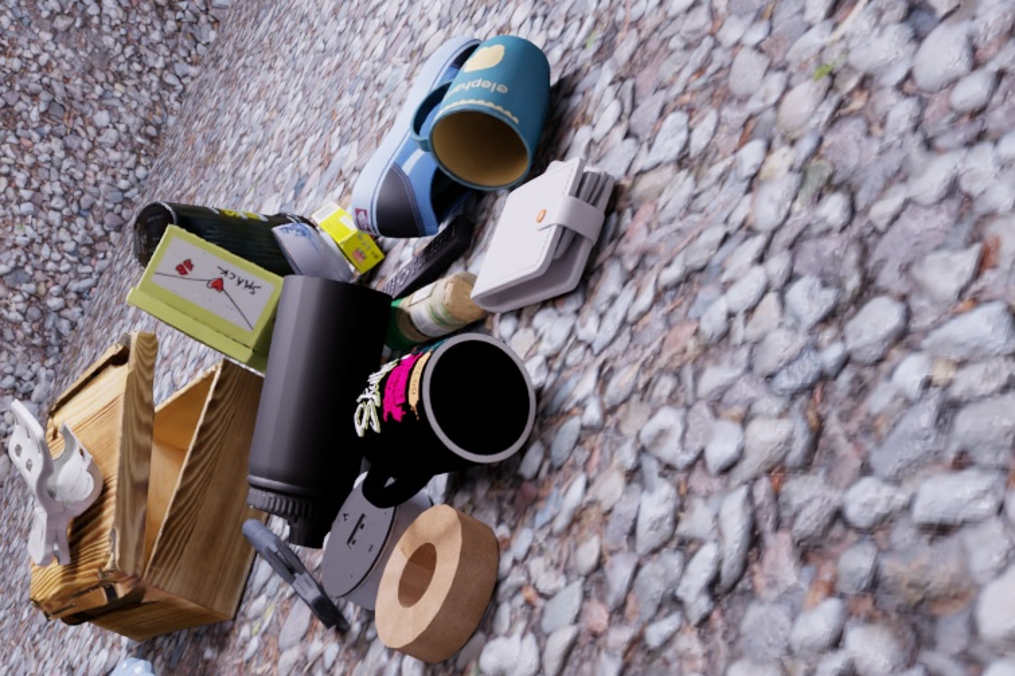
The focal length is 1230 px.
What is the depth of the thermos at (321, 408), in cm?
94.6
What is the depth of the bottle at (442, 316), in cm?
94.7
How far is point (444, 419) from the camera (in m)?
0.75
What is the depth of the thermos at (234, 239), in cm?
125.0
